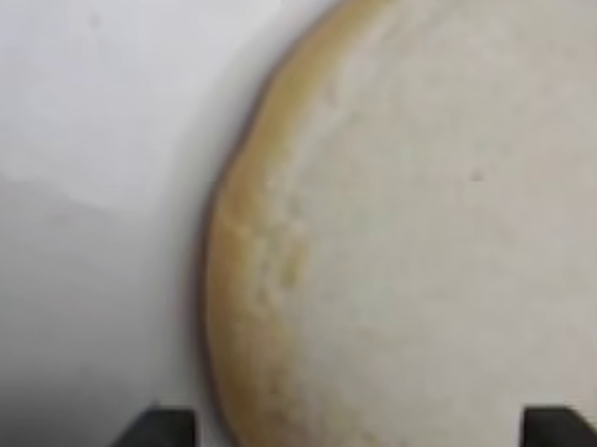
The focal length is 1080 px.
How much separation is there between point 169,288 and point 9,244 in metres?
0.02

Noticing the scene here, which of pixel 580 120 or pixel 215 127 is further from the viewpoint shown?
pixel 580 120

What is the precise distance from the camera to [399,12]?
14.5 cm

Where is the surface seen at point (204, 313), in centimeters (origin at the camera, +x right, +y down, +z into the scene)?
(-1.3, 1.2, 15.0)

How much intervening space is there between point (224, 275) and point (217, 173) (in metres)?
0.01

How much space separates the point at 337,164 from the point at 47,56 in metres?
0.04

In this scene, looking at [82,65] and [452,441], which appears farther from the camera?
[452,441]

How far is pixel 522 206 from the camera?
0.531ft

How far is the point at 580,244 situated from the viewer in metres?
0.17

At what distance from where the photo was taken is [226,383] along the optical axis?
146 millimetres

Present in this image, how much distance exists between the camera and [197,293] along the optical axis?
14.9 centimetres

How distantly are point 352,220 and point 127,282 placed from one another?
0.03 m

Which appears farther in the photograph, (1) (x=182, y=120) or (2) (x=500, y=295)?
(2) (x=500, y=295)

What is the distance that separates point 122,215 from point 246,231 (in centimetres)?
1.6

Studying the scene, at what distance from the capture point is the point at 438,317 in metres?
0.16

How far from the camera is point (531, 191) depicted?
0.532 feet

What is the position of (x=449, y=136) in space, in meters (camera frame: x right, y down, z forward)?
(0.021, -0.012, 0.152)

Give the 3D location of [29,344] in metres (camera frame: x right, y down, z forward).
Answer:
(-0.033, 0.015, 0.137)

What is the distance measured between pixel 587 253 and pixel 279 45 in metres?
0.06

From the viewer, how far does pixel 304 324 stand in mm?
144

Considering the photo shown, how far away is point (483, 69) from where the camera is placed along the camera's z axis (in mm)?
154
